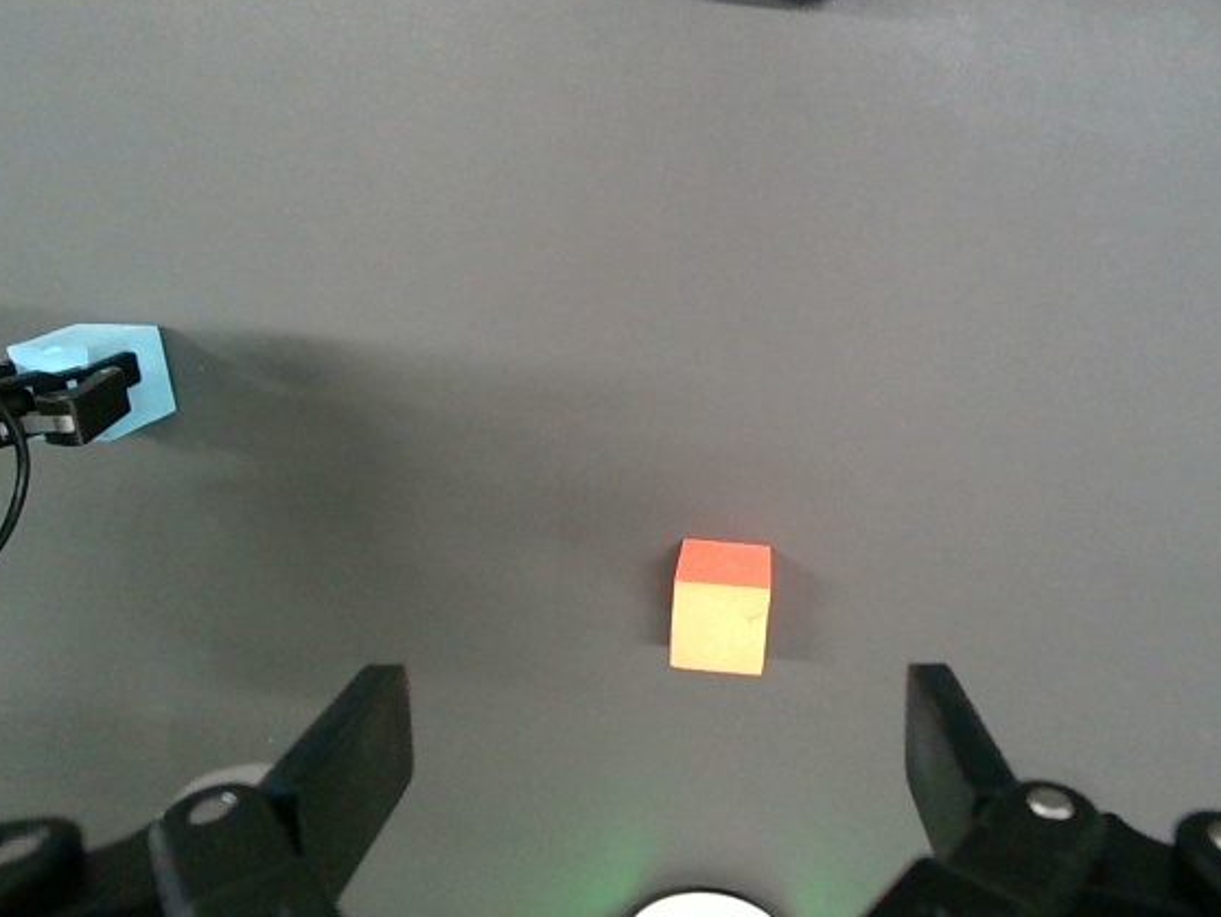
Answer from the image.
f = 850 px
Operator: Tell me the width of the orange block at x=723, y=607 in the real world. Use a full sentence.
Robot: To grasp the orange block at x=723, y=607, the gripper must open about 2.4 inches.
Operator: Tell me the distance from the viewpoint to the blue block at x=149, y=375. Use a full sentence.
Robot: From where the picture was taken, the blue block at x=149, y=375 is about 22.0 inches away.
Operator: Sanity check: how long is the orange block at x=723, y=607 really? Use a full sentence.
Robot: The overall length of the orange block at x=723, y=607 works out to 3.3 inches.
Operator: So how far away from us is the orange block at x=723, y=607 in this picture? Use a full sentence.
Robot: The camera is separated from the orange block at x=723, y=607 by 20.7 inches.
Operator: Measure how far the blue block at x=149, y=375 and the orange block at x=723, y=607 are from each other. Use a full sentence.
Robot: The distance from the blue block at x=149, y=375 to the orange block at x=723, y=607 is 16.0 inches.
